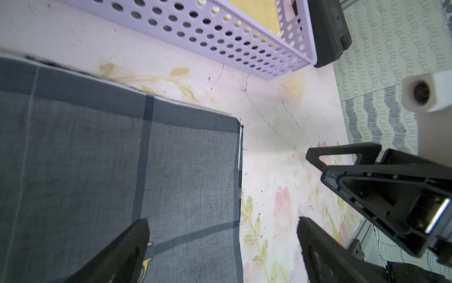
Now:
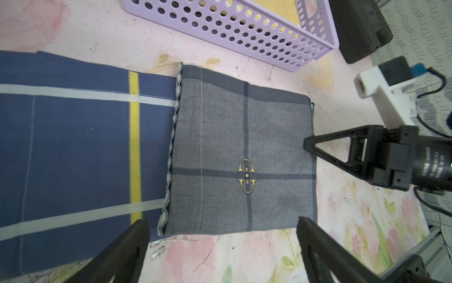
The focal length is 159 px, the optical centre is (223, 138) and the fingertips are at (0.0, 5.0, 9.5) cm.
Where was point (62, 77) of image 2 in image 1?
out of view
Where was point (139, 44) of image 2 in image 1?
[61, 48]
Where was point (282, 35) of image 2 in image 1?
[263, 47]
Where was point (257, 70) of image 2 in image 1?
[232, 80]
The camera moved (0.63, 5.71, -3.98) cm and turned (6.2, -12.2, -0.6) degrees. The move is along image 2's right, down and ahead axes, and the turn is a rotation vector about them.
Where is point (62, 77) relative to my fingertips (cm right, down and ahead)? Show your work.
Same point in image 1: out of view, so can't triangulate
Estimated depth ~ 15.3 cm
Right of the camera ~ -15.7 cm
Down from the camera ~ -5.4 cm
Offset = (right, down, depth) - fingertips = (-15.7, -5.4, 15.3) - (0.0, 5.0, 9.5) = (-15.7, -10.4, 5.8) cm
Between the fingers? no
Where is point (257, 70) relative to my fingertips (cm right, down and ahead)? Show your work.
Same point in image 1: (232, 80)
Lens distortion: small
Without the rotation = (232, 80) rotated by (-6.2, 12.2, 0.6) degrees = (267, 97)
Shift in y = 97 - 70 = 27 px
Pixels from centre = 97 - 138 = -41 px
Depth = (focal length * move down - pixels from centre * move ahead) / shift = (159 * 5.71 - (-41) * (-3.98)) / 27 = (907.89 - 163.18) / 27 = 744.71 / 27 = 27.6 cm
Right of the camera ~ 5.8 cm
Down from the camera ~ -11.0 cm
Offset = (right, down, depth) - fingertips = (5.8, -11.0, 27.6) - (0.0, 5.0, 9.5) = (5.8, -16.0, 18.1) cm
Between the fingers? no
